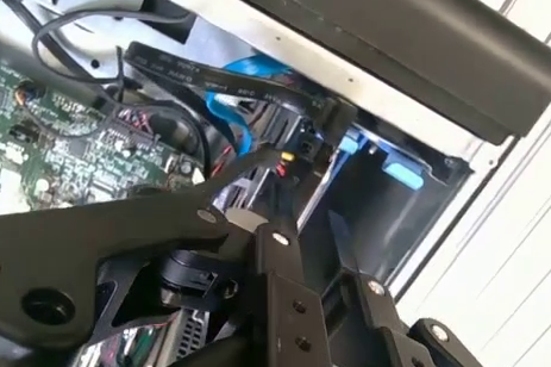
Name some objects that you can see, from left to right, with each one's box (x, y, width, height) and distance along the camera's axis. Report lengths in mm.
1. black cable: [31, 8, 158, 77], 216 mm
2. black cable: [125, 42, 202, 77], 155 mm
3. black cable: [145, 101, 67, 78], 309 mm

